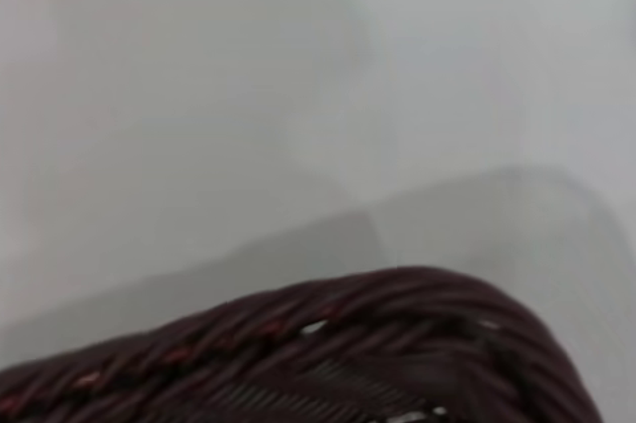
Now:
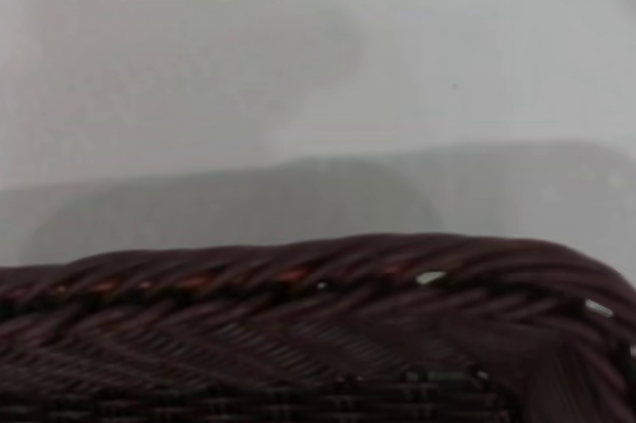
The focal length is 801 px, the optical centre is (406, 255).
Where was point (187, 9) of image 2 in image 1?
[248, 84]
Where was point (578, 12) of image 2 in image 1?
[635, 118]
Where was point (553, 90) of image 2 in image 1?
[605, 193]
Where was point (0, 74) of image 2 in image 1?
[56, 132]
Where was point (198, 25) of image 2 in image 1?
[257, 100]
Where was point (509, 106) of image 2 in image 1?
[560, 205]
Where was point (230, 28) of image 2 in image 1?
[289, 105]
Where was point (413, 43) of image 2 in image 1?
[469, 134]
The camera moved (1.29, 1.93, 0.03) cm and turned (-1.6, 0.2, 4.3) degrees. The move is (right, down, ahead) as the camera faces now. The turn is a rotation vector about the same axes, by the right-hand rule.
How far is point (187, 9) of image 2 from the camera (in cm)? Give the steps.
In image 1: (248, 84)
Lens distortion: small
With the camera's turn undone = (248, 84) rotated by (1.6, -0.2, -4.3) degrees = (231, 73)
Shift in y = 73 - 9 = 64 px
Pixels from centre = 73 - 255 = -182 px
Depth = (focal length · move down - pixels from centre · move ahead) / shift = (801 · 1.93 - (-182) · 0.03) / 64 = (1545.93 - (-5.46)) / 64 = 1551.39 / 64 = 24.2 cm
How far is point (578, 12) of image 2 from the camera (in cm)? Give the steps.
In image 1: (635, 118)
Lens distortion: small
With the camera's turn undone = (635, 118) rotated by (1.6, -0.2, -4.3) degrees = (621, 78)
Shift in y = 78 - 12 = 66 px
Pixels from centre = 78 - 255 = -177 px
Depth = (focal length · move down - pixels from centre · move ahead) / shift = (801 · 1.93 - (-177) · 0.03) / 66 = (1545.93 - (-5.31)) / 66 = 1551.24 / 66 = 23.5 cm
